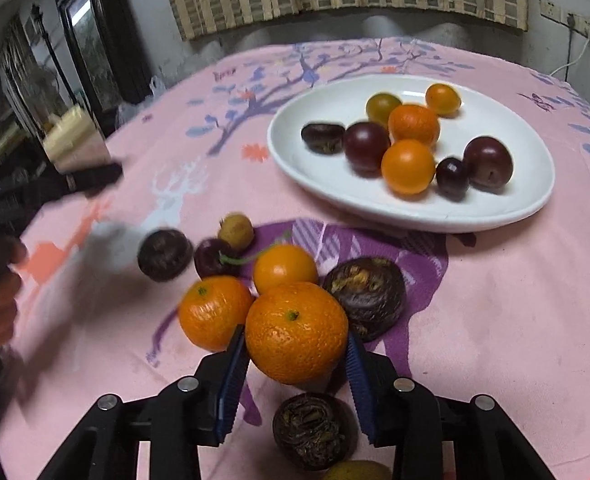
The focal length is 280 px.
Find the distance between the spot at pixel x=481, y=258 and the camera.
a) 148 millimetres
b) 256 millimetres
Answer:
a) 148 millimetres
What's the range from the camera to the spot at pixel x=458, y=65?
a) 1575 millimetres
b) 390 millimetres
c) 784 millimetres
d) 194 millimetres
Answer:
b) 390 millimetres
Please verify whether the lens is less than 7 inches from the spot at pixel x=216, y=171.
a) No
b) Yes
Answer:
a) No
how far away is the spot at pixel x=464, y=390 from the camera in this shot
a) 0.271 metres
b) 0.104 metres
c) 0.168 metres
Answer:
b) 0.104 metres
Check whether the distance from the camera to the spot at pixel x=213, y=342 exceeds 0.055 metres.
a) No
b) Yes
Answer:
b) Yes
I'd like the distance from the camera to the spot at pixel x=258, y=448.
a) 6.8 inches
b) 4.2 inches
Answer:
b) 4.2 inches
